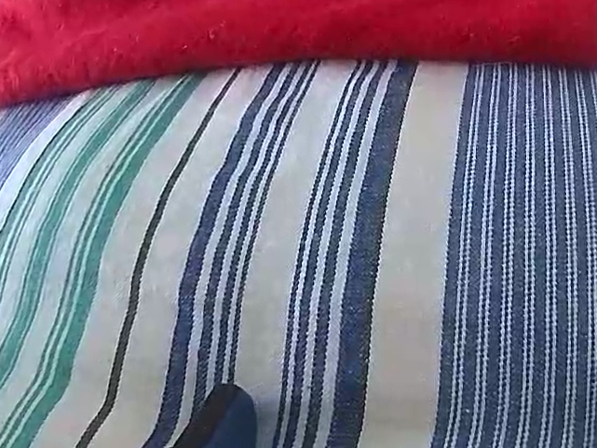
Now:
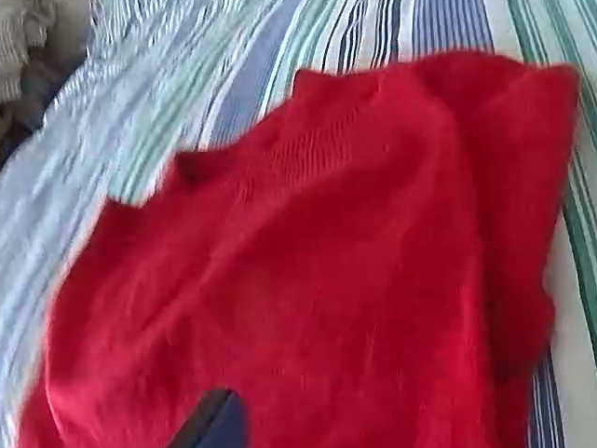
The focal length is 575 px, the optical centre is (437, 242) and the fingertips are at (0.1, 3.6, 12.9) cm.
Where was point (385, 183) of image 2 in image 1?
out of view
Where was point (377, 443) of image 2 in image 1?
[442, 0]
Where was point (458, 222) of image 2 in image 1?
out of view
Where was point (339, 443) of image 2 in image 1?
[395, 3]
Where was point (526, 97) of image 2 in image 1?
out of view
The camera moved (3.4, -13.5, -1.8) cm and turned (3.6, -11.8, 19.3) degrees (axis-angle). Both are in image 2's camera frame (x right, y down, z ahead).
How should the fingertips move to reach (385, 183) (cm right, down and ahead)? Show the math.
In image 1: out of view, so can't triangulate
Depth ≈ 26.5 cm
Right of the camera = (x - centre x) * depth / focal length = (385 - 437) * 26.5 / 575 = -2.4 cm
Down from the camera = (y - centre y) * depth / focal length = (183 - 242) * 26.5 / 575 = -2.7 cm
From the fingertips = (right, down, depth) - fingertips = (-2.4, -2.7, 26.5) - (0.1, 3.6, 12.9) = (-2.5, -6.3, 13.6) cm
Is that point where the fingertips would close? no
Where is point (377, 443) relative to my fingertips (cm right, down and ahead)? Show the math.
In image 1: (442, 0)
Lens distortion: large, but it mostly cancels out here
Corrected for the turn = (442, 0) rotated by (-3.6, 11.8, -19.3) degrees = (484, 31)
Shift in y = 31 - 443 = -412 px
Pixels from centre = 31 - 242 = -211 px
Depth = (focal length * move down - pixels from centre * move ahead) / shift = (575 * (-13.5) - (-211) * (-1.8)) / (-412) = (-7762.5 - 379.8) / (-412) = -8142.3 / (-412) = 19.8 cm
Right of the camera ≈ -2.2 cm
Down from the camera ≈ 7.3 cm
From the fingertips = (right, down, depth) - fingertips = (-2.2, 7.3, 19.8) - (0.1, 3.6, 12.9) = (-2.3, 3.7, 6.9) cm
Is that point where the fingertips would close? no
